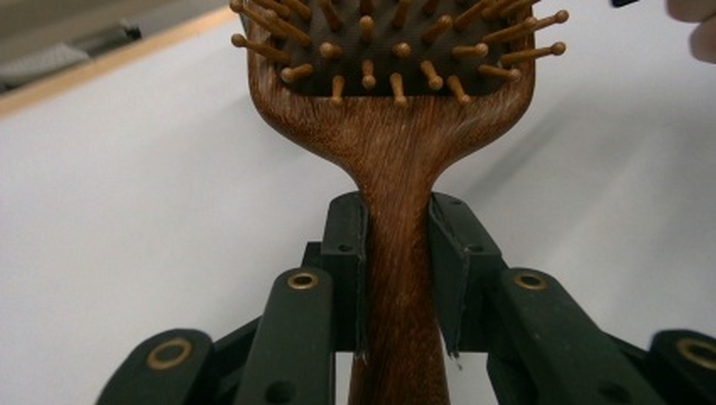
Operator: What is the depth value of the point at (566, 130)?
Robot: 9.2 inches
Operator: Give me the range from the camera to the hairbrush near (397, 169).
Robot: 3.3 inches
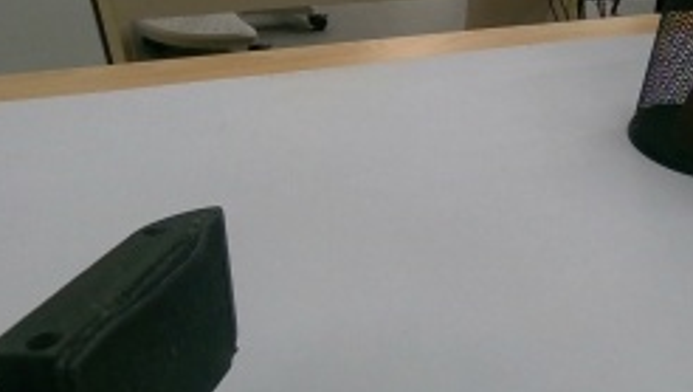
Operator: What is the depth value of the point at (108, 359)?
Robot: 2.6 inches
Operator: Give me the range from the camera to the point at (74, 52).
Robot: 52.4 inches
